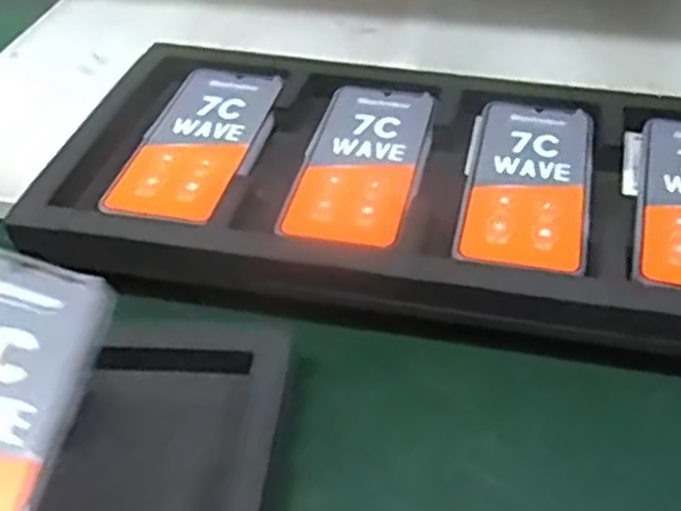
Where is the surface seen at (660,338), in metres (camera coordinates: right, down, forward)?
(0.172, 0.045, 0.414)

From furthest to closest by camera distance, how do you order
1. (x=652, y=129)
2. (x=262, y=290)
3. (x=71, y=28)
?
(x=71, y=28) > (x=652, y=129) > (x=262, y=290)

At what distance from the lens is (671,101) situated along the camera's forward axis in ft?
1.79

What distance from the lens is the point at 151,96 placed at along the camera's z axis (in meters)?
0.59

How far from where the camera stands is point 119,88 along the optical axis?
1.957 feet

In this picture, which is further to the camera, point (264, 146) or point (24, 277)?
point (264, 146)

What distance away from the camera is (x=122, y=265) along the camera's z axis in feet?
1.55

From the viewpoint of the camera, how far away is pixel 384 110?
1.868 feet

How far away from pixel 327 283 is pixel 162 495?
0.14 metres

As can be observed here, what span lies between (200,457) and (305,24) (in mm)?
452

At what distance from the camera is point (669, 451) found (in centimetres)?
39.6

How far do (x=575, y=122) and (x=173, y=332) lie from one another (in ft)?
1.00

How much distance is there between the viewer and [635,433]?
0.41 m

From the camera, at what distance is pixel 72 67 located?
0.68m

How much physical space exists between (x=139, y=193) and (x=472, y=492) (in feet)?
0.92

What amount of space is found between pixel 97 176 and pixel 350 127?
0.17 metres

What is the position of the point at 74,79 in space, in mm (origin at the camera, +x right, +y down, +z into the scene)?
(-216, -143, 666)

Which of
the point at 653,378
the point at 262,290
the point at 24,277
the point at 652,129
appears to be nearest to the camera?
the point at 24,277

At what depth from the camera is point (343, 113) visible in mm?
569

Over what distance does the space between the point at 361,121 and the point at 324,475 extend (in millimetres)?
256

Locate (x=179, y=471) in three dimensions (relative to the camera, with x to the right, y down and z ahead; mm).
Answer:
(-78, 106, 397)

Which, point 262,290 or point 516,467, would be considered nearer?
point 516,467

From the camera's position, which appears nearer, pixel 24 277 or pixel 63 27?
pixel 24 277
